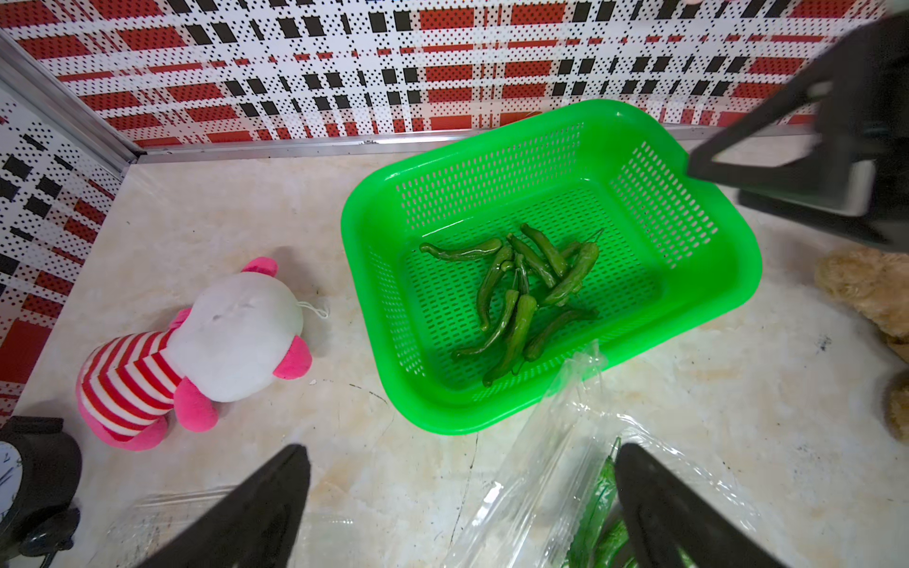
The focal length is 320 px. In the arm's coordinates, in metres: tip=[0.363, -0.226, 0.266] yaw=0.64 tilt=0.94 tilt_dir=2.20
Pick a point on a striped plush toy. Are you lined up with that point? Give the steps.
Striped plush toy: pixel (231, 346)
Spot straight below the gripper: (458, 455)
Gap right in the image ≈ -0.209 m
Gap up in the image ≈ 0.086 m
Image right, in the arm's axes = (cos(yaw), sin(yaw)) = (cos(0.64), sin(0.64)) = (0.802, 0.597)
Image up, in the arm's axes = (-sin(yaw), cos(yaw)) = (-0.597, 0.802)
Move = gap right * image right + gap up * image up = -0.209 * (0.802, 0.597) + 0.086 * (-0.597, 0.802) = (-0.219, -0.056) m
Goal = tip + move = (0.363, -0.226) + (-0.219, -0.056) = (0.144, -0.282) m
Length of the move = sqrt((-0.219)^2 + (-0.056)^2) = 0.226 m
Lined up (within 0.02 m)? 0.226 >= 0.02, so no
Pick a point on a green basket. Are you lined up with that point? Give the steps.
Green basket: pixel (582, 170)
Spot straight below the gripper: (458, 455)
Gap right in the image ≈ 0.177 m
Gap up in the image ≈ 0.335 m
Image right, in the arm's axes = (cos(yaw), sin(yaw)) = (cos(0.64), sin(0.64)) = (0.802, 0.597)
Image up, in the arm's axes = (-sin(yaw), cos(yaw)) = (-0.597, 0.802)
Move = gap right * image right + gap up * image up = 0.177 * (0.802, 0.597) + 0.335 * (-0.597, 0.802) = (-0.058, 0.374) m
Goal = tip + move = (0.363, -0.226) + (-0.058, 0.374) = (0.305, 0.148) m
Length of the move = sqrt((-0.058)^2 + 0.374^2) = 0.378 m
Lined up (within 0.02 m)? 0.378 >= 0.02, so no
